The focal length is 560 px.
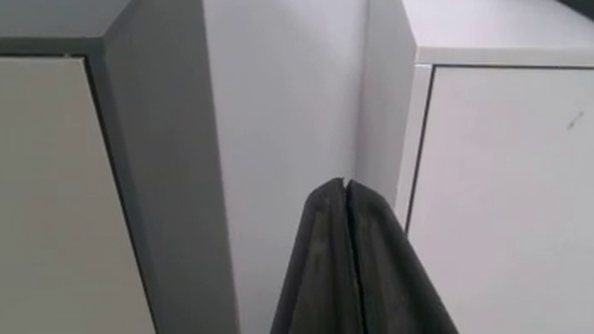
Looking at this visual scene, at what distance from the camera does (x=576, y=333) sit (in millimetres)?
316

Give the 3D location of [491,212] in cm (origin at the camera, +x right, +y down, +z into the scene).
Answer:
(9.3, 2.2, 26.2)

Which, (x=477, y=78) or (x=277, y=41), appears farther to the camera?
(x=277, y=41)

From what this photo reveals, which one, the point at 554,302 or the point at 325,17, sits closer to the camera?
the point at 554,302

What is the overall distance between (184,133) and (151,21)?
0.090m

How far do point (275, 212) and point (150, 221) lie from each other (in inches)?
9.71

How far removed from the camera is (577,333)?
31.6 cm

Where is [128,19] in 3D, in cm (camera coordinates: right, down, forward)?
(-7.7, -6.7, 26.1)

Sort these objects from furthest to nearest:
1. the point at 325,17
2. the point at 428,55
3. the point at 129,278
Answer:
the point at 325,17
the point at 129,278
the point at 428,55

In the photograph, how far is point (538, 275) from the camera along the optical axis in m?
0.287

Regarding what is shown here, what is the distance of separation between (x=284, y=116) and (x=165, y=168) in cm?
16.7

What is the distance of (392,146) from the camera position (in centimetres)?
27.5

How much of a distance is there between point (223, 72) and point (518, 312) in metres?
0.283

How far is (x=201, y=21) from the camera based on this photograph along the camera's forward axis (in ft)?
1.372

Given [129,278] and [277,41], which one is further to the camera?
[277,41]

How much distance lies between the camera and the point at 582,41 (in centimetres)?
22.2

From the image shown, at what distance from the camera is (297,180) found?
1.688 feet

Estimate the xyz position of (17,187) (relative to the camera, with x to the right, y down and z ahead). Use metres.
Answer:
(-0.136, 0.010, 0.270)

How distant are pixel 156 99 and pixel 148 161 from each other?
3.7 cm

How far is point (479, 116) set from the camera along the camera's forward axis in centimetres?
23.2

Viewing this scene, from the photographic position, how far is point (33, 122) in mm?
248

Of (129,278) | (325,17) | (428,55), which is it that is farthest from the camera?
(325,17)

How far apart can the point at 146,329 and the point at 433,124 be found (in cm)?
21.6
